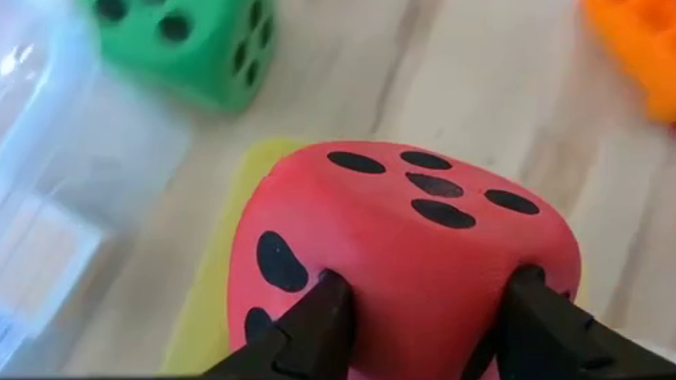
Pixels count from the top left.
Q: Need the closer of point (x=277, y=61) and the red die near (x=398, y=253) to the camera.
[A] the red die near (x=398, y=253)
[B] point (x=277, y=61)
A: [A] the red die near (x=398, y=253)
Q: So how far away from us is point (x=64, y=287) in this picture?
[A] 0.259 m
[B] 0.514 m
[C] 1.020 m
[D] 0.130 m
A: [A] 0.259 m
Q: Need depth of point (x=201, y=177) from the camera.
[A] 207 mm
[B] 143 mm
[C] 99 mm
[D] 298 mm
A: [D] 298 mm
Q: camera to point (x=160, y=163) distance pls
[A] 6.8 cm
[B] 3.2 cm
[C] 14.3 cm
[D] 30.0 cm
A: [D] 30.0 cm
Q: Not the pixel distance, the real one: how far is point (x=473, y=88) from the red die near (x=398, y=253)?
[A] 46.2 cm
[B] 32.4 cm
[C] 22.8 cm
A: [C] 22.8 cm
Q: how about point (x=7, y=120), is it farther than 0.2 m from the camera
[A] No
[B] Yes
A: [B] Yes
